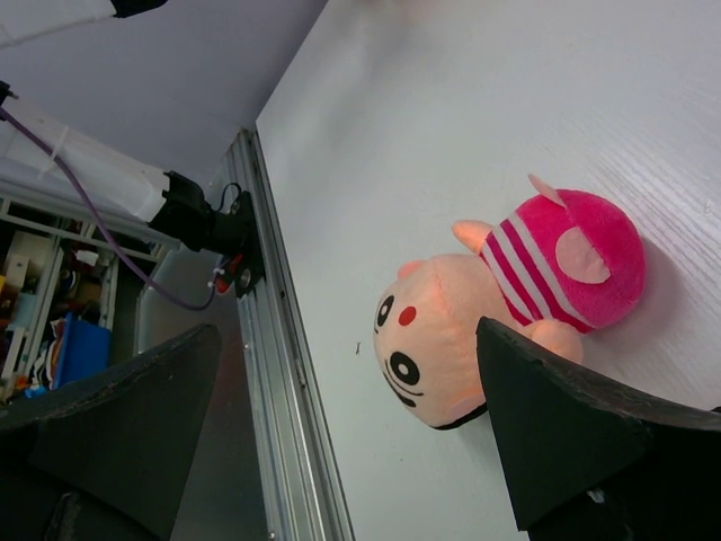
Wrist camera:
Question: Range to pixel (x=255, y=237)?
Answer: About 682 mm.

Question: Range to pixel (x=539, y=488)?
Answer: About 98 mm.

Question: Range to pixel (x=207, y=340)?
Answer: About 138 mm.

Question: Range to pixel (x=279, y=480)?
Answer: About 477 mm.

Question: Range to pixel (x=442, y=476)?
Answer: About 327 mm.

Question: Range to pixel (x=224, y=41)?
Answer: About 752 mm.

